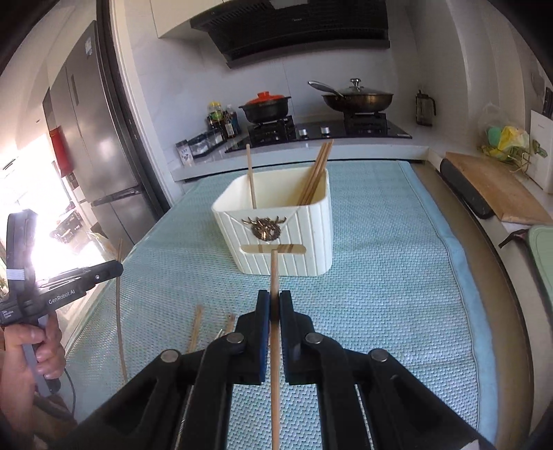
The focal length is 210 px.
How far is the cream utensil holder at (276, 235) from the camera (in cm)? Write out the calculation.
True size ≈ 15.1 cm
Edges: (219, 228), (331, 220)
Apparent size = √((331 - 219)² + (228 - 220)²) = 112 px
Depth = focal length · true size / apparent size = 210 · 15.1 / 112 = 28.3 cm
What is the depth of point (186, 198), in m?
0.681
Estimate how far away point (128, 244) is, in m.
1.266
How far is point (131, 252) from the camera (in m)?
0.491
